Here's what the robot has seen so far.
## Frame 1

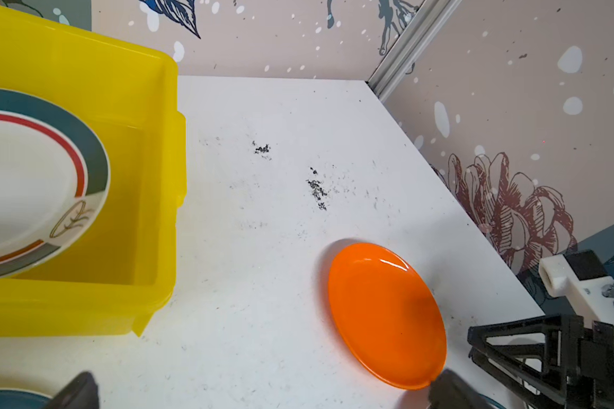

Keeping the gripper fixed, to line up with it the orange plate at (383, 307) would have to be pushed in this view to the left.
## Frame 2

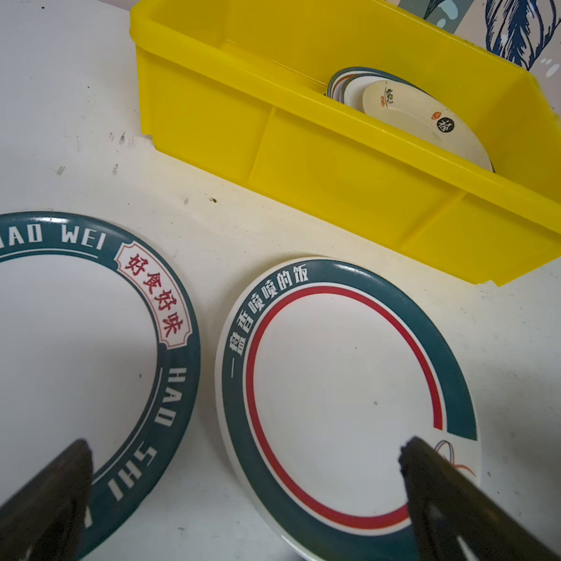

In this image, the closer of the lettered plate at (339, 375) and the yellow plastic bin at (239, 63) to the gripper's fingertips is the lettered plate.
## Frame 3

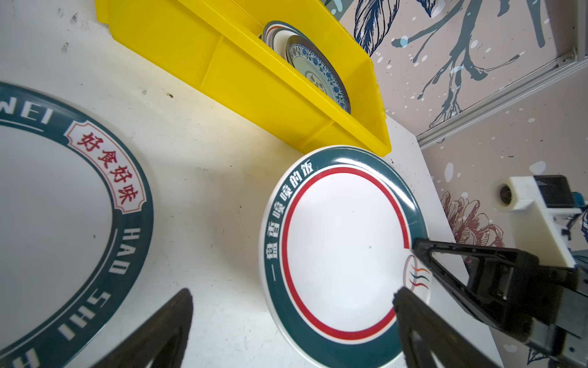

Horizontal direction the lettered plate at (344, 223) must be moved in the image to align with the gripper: left.
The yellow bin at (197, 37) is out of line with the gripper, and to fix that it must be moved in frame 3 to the right.
